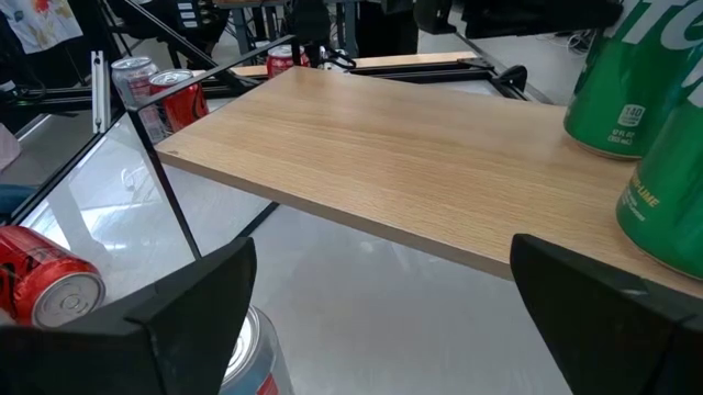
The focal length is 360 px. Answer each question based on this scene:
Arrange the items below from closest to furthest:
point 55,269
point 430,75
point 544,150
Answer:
point 544,150 < point 55,269 < point 430,75

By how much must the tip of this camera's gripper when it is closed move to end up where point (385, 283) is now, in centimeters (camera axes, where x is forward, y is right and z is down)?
(23.4, 2.1, 6.3)

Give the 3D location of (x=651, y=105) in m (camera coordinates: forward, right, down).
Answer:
(0.201, 0.170, -0.053)

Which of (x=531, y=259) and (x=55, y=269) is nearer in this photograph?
(x=531, y=259)

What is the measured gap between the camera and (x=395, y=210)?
20.4 centimetres

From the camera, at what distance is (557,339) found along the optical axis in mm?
89

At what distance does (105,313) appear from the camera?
0.061 meters

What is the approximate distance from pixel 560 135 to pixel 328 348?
0.245 metres

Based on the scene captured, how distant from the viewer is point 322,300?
0.332 meters

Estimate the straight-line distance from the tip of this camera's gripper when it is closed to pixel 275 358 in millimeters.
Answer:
109

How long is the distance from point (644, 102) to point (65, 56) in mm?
3630

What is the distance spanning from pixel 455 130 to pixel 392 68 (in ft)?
1.775

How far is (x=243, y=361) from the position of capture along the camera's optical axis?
0.539ft

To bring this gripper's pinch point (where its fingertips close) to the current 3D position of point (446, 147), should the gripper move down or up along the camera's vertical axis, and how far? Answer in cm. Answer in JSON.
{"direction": "up", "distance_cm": 5.5}

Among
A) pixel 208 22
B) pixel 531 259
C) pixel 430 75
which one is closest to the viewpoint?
pixel 531 259

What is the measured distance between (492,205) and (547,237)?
1.32 inches

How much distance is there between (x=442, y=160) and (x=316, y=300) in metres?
0.177

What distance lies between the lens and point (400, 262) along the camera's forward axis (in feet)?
1.191

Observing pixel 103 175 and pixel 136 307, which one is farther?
pixel 103 175

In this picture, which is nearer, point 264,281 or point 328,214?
point 328,214

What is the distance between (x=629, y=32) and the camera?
19.5cm

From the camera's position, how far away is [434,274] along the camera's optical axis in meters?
0.348

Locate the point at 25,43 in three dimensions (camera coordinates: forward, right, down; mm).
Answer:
(2369, -2173, -1034)

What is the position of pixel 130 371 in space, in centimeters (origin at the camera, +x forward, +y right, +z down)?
(5.3, -3.3, 2.6)

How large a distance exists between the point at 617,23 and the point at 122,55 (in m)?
0.759

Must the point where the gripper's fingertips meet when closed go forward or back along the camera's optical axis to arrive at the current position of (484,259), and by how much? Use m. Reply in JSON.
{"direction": "forward", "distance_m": 0.066}

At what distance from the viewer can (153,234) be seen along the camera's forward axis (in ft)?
1.353
